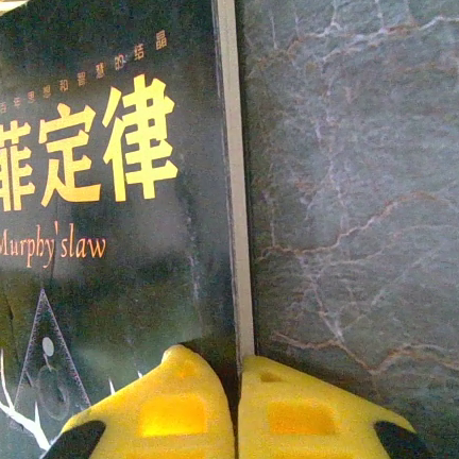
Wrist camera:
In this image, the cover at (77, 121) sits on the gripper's left.
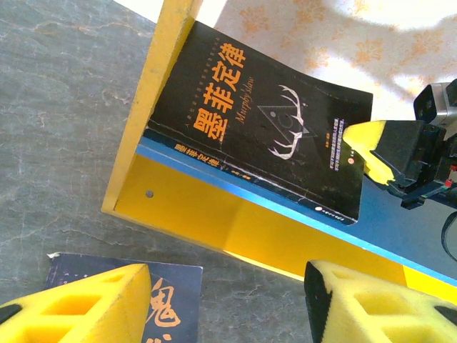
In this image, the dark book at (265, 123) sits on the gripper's right.
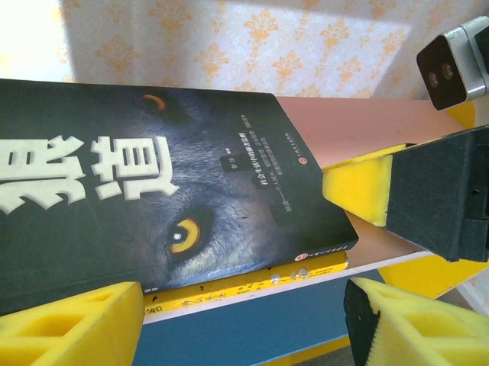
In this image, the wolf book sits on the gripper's left.
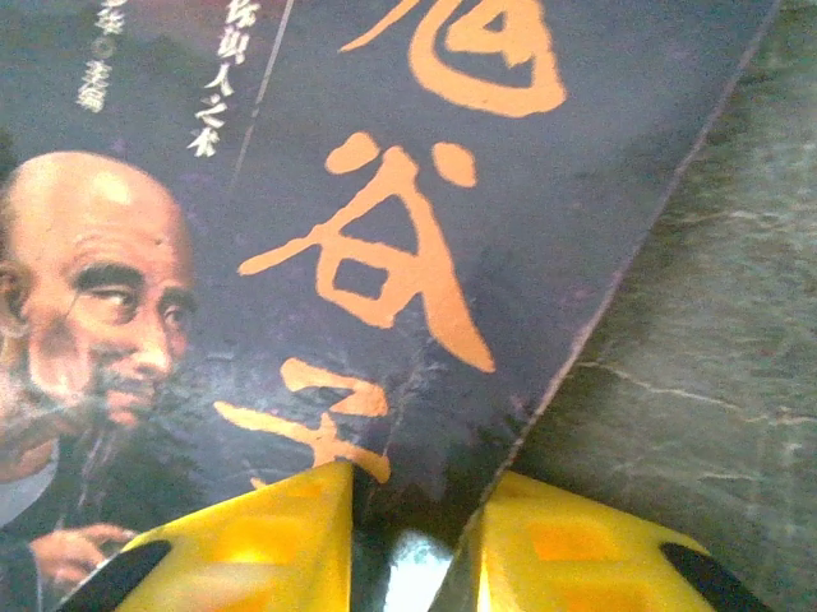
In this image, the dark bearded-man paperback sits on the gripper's left.
